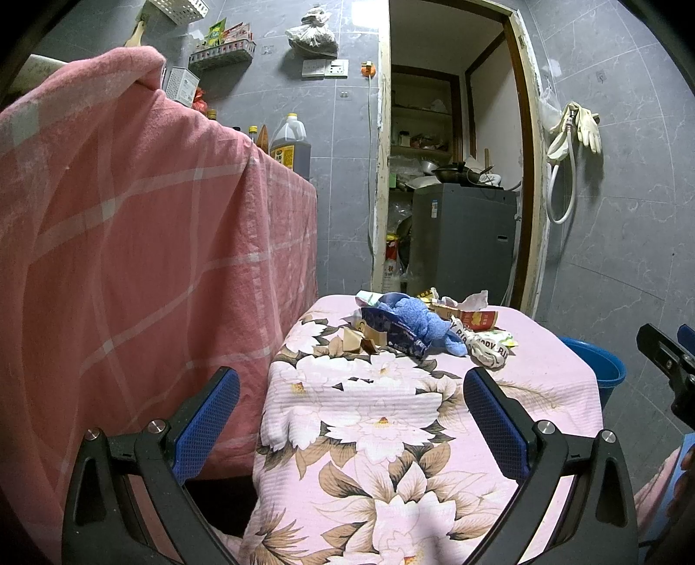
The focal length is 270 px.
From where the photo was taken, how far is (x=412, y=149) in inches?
76.76

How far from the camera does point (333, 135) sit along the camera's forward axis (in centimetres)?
81.7

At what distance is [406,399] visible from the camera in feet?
0.789

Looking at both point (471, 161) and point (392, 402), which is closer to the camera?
point (392, 402)

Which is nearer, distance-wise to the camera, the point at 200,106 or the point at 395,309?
the point at 395,309

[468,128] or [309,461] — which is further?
[468,128]

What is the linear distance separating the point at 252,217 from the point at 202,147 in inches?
4.29

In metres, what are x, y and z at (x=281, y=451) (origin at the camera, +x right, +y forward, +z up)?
(-0.059, 0.202, -0.141)

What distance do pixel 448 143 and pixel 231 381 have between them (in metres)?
2.468

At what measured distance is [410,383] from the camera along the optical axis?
10.23 inches

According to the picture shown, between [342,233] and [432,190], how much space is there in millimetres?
732

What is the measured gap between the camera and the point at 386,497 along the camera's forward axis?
0.143 m

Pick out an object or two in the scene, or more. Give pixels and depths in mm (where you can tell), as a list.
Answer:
- blue cloth [417, 317]: 333 mm
- dark blue wrapper [393, 333]: 344 mm
- pink checked cloth [130, 261]: 131 mm
- blue bucket [591, 361]
- crumpled white printed wrapper [489, 350]: 288 mm
- red carton [471, 317]: 366 mm

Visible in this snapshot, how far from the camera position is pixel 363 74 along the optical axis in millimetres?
738

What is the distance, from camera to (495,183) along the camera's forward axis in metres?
1.422

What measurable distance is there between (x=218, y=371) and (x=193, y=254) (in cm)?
14.7

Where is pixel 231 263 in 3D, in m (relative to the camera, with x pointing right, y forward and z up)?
(-0.124, 0.261, 0.031)

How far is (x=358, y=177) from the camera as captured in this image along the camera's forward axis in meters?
0.865
